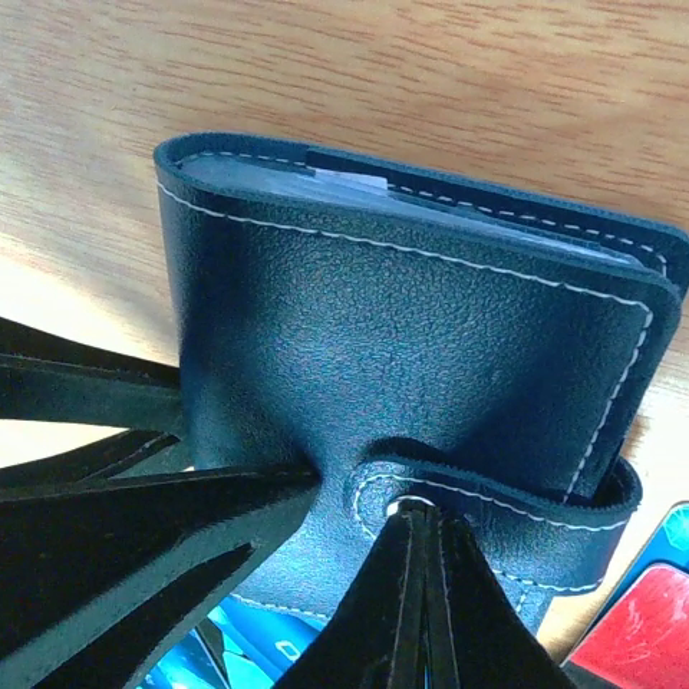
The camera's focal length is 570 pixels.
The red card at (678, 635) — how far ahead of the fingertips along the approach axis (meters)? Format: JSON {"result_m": 0.005}
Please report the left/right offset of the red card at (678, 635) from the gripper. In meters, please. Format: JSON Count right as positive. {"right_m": 0.052}
